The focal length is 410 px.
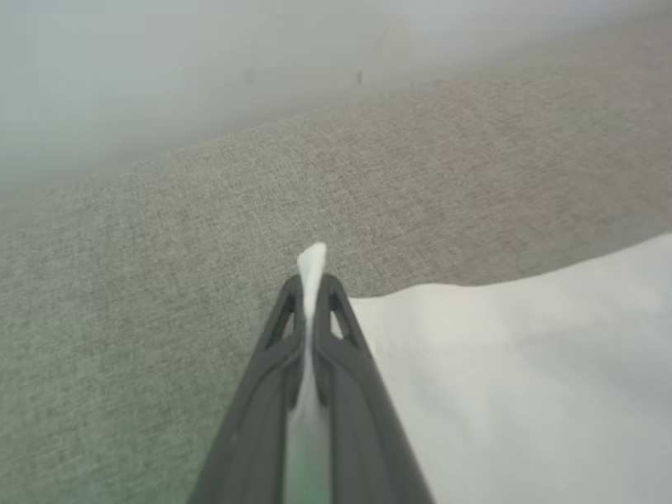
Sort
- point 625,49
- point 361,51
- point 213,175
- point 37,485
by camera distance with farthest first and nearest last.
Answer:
point 361,51, point 625,49, point 213,175, point 37,485

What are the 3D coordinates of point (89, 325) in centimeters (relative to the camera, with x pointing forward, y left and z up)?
(10.9, 7.2, -2.1)

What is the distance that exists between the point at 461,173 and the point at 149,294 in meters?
0.12

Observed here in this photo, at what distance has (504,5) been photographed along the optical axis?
0.35 metres

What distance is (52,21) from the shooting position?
208mm

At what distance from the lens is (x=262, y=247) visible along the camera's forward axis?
0.12 metres

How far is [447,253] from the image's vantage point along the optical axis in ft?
0.43

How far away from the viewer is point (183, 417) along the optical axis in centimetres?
9.4

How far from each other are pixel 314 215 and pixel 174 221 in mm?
47

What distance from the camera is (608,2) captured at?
15.81 inches

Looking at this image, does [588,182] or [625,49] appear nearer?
[588,182]

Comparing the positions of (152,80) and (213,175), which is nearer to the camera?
(213,175)

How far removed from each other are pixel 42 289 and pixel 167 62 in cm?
19.3

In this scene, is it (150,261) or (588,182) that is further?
(588,182)

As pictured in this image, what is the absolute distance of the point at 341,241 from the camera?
5.07 inches

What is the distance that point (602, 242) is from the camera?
0.460 ft

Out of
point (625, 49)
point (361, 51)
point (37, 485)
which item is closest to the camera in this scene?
point (37, 485)

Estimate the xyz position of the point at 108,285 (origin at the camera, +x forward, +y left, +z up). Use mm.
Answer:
(118, 70, -10)

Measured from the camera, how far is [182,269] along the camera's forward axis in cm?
12.1

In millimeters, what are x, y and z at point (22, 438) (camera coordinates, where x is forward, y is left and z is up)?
(90, 79, -47)

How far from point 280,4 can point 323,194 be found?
189mm

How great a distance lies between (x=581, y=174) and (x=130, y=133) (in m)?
0.27

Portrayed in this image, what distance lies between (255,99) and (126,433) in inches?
10.55
